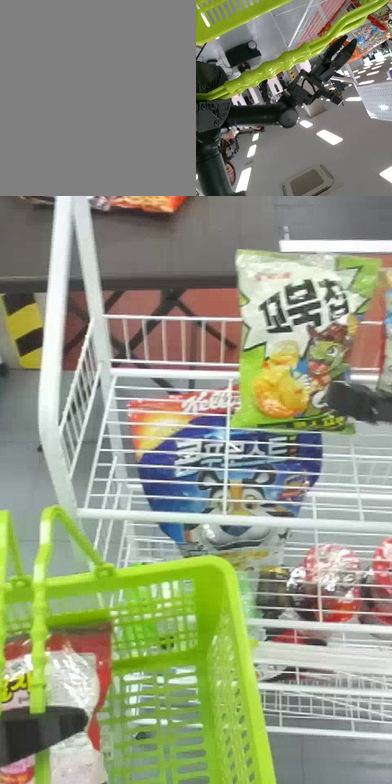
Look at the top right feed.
Range to the surface at (x=216, y=159)? Roughly is fine. Answer: 480 mm.
Compute the norm of the vector from the surface at (x=221, y=174) to the surface at (x=200, y=14). Roughly is fine. Answer: 443 mm.
Is the surface at (x=200, y=14) at less than 710 mm from the camera? (Y/N) Answer: Y.
distance from the surface at (x=209, y=153) to the surface at (x=216, y=159)? Roughly is fine. Answer: 30 mm.
Depth of the surface at (x=221, y=174) from the viewer? Roughly is fine. Answer: 483 mm.
What's the distance from my viewpoint to the surface at (x=209, y=153)? Roughly is fine. Answer: 466 mm.
Tell me how far into the scene the surface at (x=209, y=145) sits, measured from the camera. Roughly is fine. Answer: 464 mm.
How far into the scene is the surface at (x=205, y=150), counting from the camera? Roughly is fine. Answer: 461 mm.
